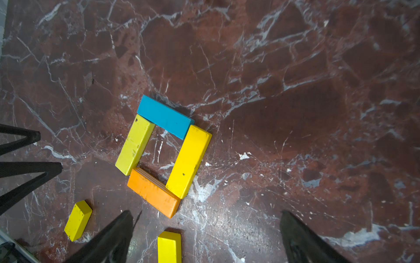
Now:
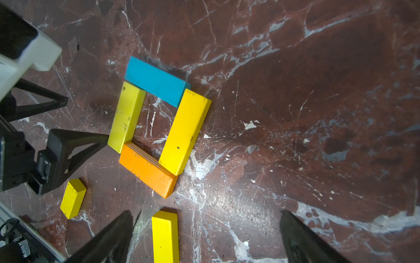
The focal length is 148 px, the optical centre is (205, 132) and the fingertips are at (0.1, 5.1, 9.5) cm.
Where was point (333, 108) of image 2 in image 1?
[307, 145]
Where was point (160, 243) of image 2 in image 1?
[165, 262]
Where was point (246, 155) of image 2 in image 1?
[241, 181]
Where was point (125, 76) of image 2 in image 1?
[137, 111]
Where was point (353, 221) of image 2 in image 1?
[328, 237]
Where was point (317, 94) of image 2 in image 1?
[295, 134]
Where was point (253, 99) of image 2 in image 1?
[246, 135]
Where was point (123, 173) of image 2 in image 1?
[130, 195]
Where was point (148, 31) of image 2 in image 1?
[158, 74]
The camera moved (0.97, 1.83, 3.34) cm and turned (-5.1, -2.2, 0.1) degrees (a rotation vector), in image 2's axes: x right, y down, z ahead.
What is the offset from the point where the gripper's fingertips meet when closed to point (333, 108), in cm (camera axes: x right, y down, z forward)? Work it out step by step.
Same point in image 1: (307, 145)
Lens distortion: small, but non-square pixels can throw off triangulation
Depth by eye ≈ 12.8 cm
Right of the camera ≈ 11.2 cm
Down from the camera ≈ -1.9 cm
Offset = (right, down, depth) - fingertips = (11.2, -1.9, 12.8) - (0.1, 5.1, 9.5) = (11.1, -7.0, 3.3) cm
Is that point where the fingertips would close? no
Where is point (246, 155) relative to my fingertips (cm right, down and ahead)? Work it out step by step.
Same point in image 1: (241, 181)
Lens distortion: small, but non-square pixels can throw off triangulation
Depth by eye ≈ 15.7 cm
Right of the camera ≈ 4.5 cm
Down from the camera ≈ 2.3 cm
Offset = (right, down, depth) - fingertips = (4.5, 2.3, 15.7) - (0.1, 5.1, 9.5) = (4.4, -2.8, 6.2) cm
Is that point where the fingertips would close? no
